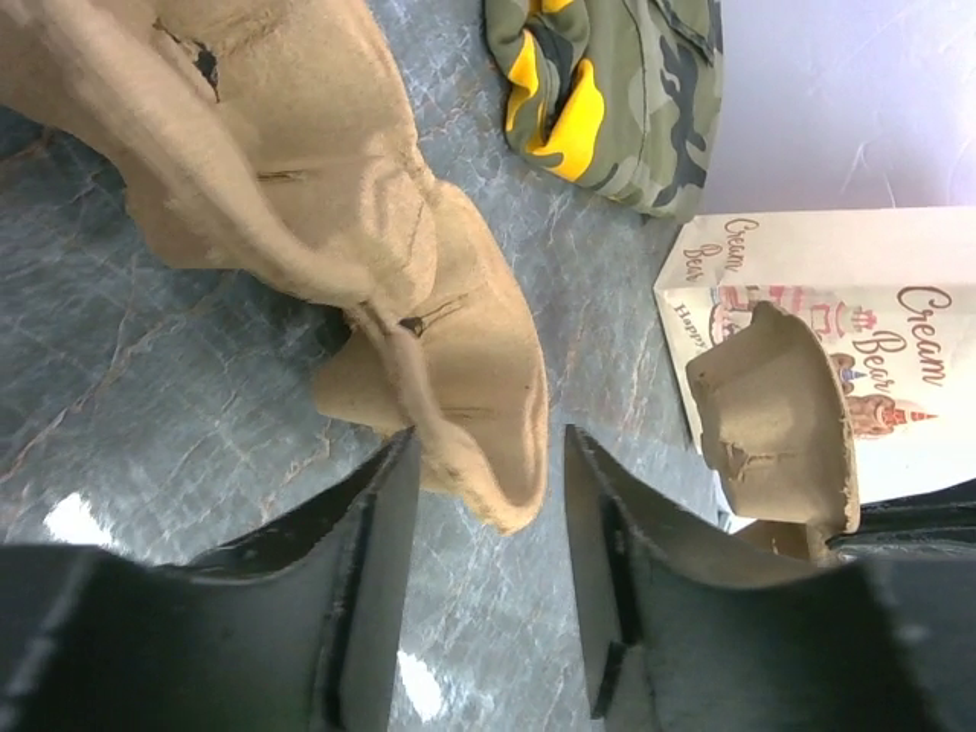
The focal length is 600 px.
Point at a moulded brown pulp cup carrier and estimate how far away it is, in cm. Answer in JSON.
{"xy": [778, 441], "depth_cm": 24.6}
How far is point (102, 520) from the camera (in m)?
0.152
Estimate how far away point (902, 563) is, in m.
0.034
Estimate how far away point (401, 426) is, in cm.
17.0
